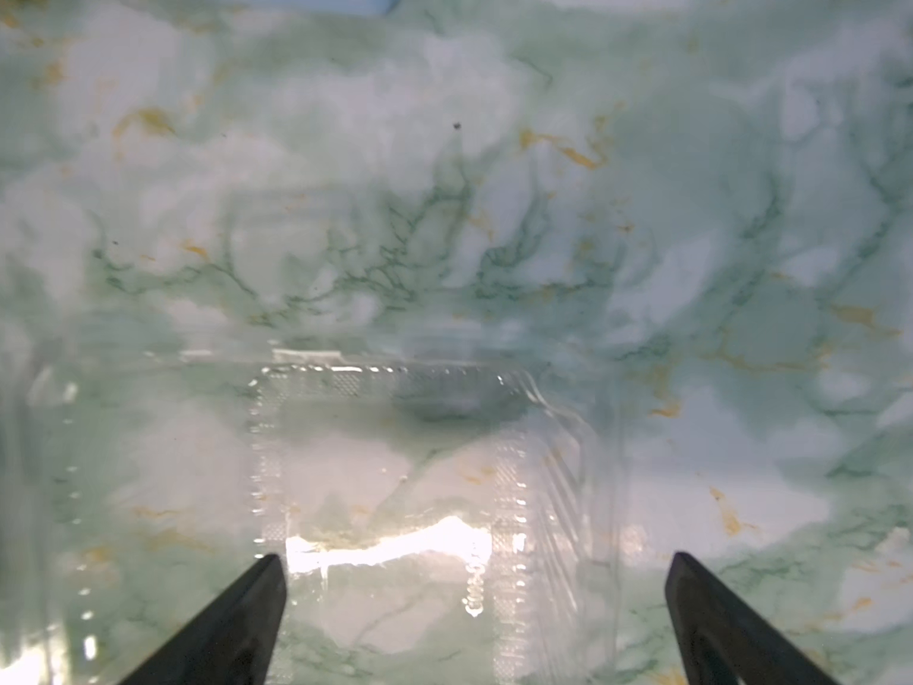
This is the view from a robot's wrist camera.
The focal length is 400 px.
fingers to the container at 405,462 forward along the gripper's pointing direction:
4.5 centimetres
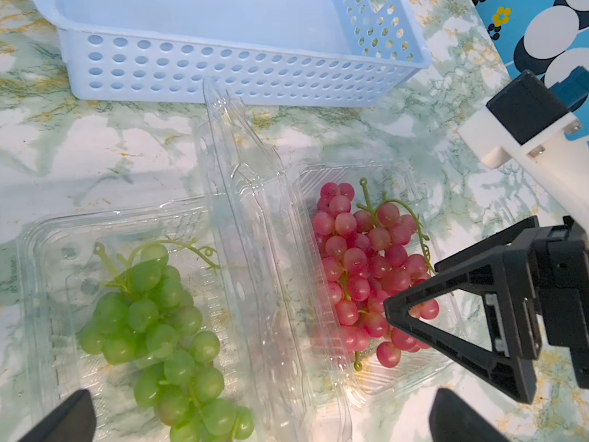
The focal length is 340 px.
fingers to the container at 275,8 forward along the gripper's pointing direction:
39.3 centimetres
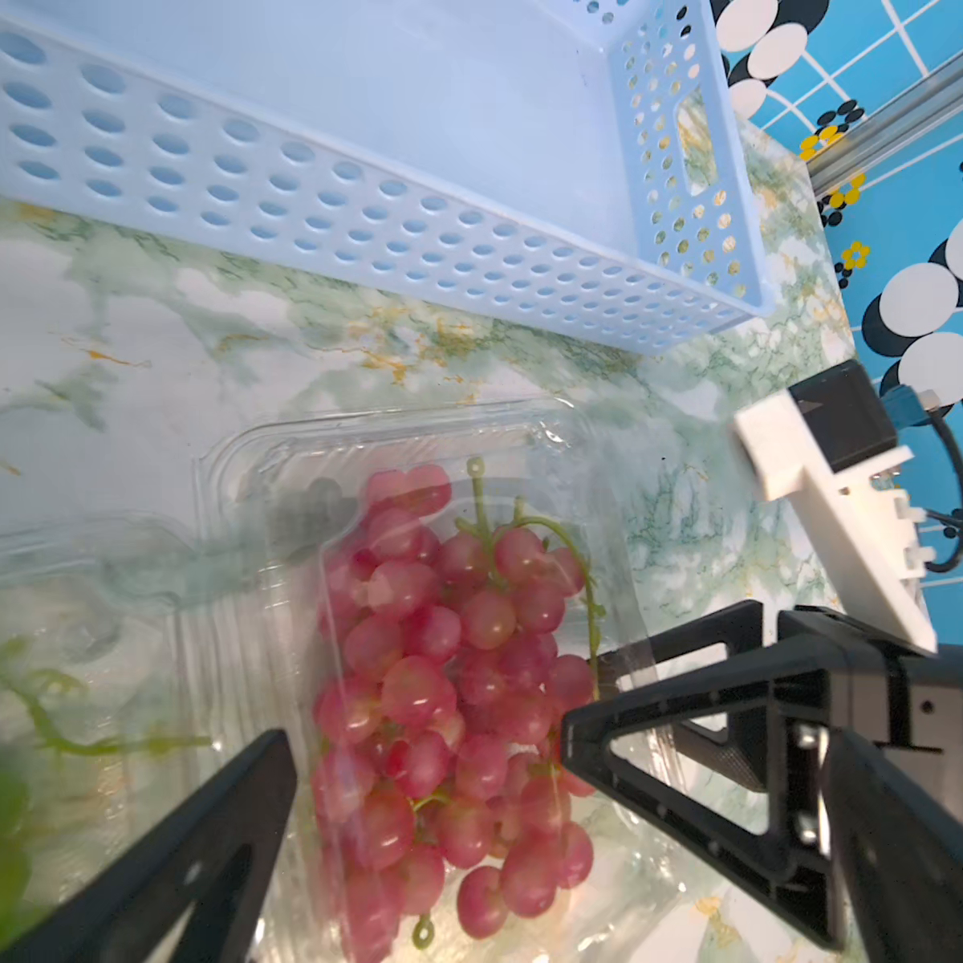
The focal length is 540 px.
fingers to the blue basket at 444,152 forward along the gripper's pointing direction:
26.3 centimetres
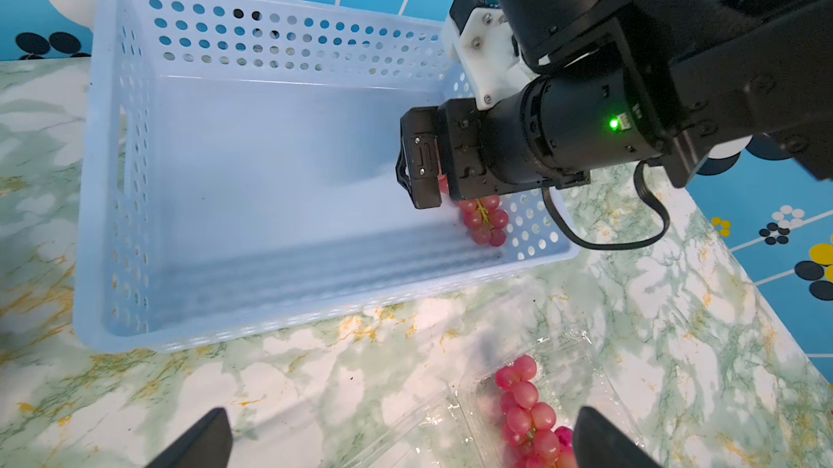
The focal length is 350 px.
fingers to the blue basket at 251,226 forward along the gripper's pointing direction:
20.3 centimetres
